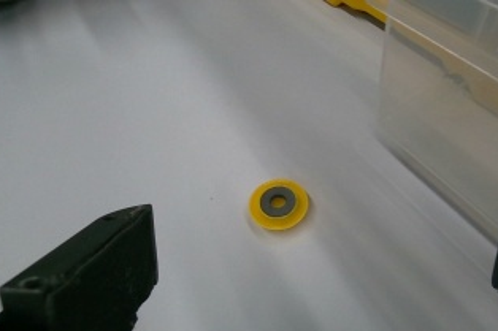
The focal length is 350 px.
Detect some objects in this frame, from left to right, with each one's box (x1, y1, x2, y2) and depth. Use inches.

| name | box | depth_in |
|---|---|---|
| yellow plastic object | [249, 179, 309, 231] | 6.5 |
| yellow round washer | [249, 179, 309, 231] | 6.8 |

